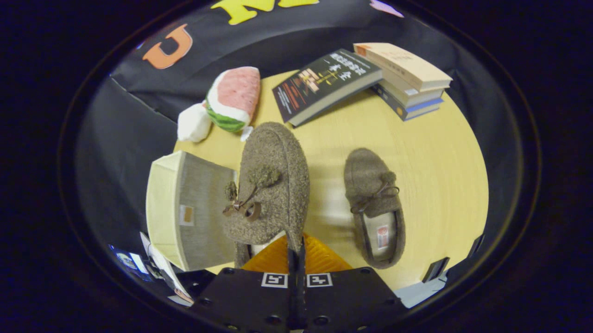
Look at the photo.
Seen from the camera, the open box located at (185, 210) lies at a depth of 19.2cm.
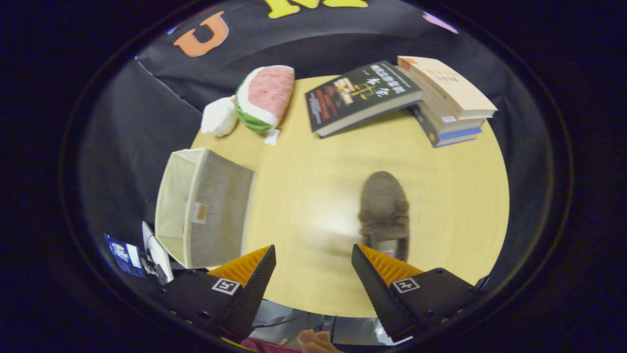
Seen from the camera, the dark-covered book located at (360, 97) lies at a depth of 29.3cm.
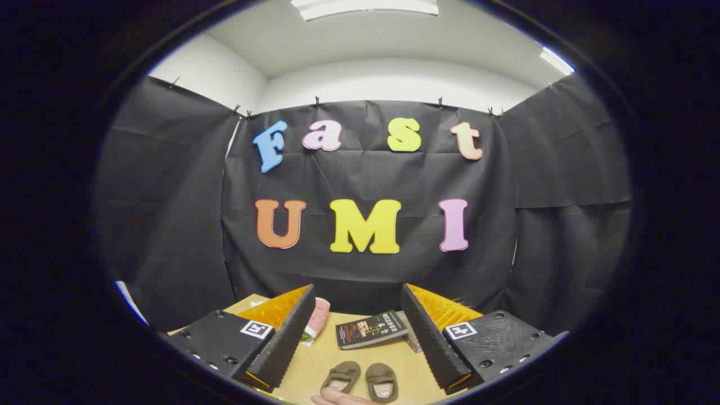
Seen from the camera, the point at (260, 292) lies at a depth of 89.0cm.
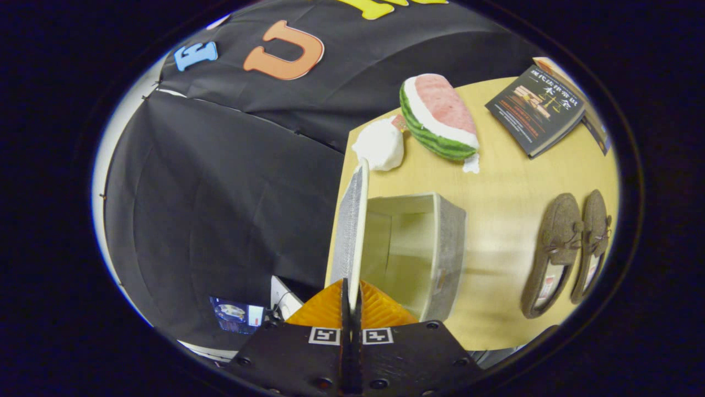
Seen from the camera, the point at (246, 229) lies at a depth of 82.4cm.
